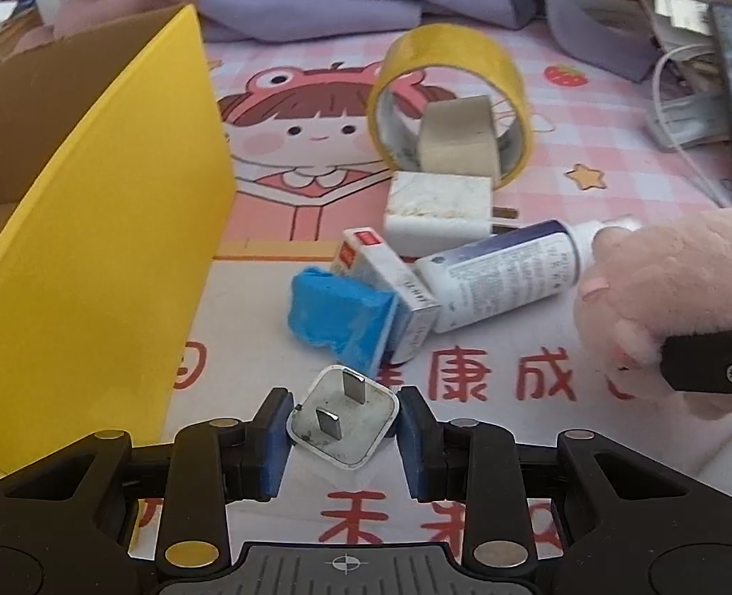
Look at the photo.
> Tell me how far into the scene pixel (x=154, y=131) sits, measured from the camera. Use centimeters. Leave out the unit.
19.2
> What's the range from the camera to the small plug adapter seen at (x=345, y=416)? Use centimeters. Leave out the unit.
13.6
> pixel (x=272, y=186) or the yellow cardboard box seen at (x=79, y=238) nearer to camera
yellow cardboard box seen at (x=79, y=238)
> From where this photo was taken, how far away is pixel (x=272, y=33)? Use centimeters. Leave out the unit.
42.4
